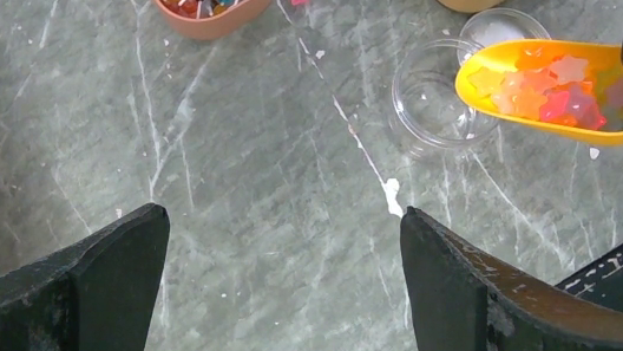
> What's the lateral misalignment of the yellow-orange scoop at pixel (x=497, y=57) relative to the jaws?
[A] right by 13.0 centimeters [B] left by 13.0 centimeters
[A]
> left or right of the gripper, the small jar at pixel (x=438, y=128)?
[A] left [B] right
[B]
> The small jar at pixel (x=438, y=128) — how far ahead of the fingertips along the approach axis?
[A] 9.4 centimeters [B] 2.0 centimeters [C] 20.3 centimeters [D] 4.4 centimeters
[C]
